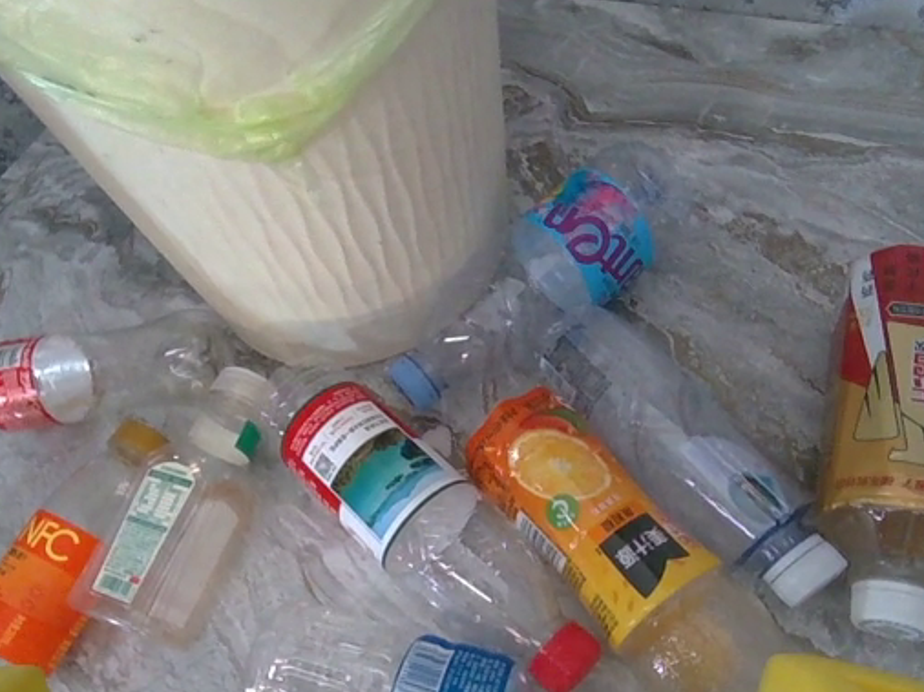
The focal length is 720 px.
How long do you think the orange-label bottle @ (x=539, y=466) is? No need to be exact. Answer in a sentence.
At full length, the orange-label bottle @ (x=539, y=466) measures close to 0.12 m.
Camera-to-orange-label bottle @ (x=539, y=466) range? No need to be exact. Answer in a sentence.
The distance between the lens and the orange-label bottle @ (x=539, y=466) is 0.34 m.
Edge to edge, how wide is the orange-label bottle @ (x=539, y=466)? No need to be exact. Answer in a sentence.
The width of the orange-label bottle @ (x=539, y=466) is 0.06 m.
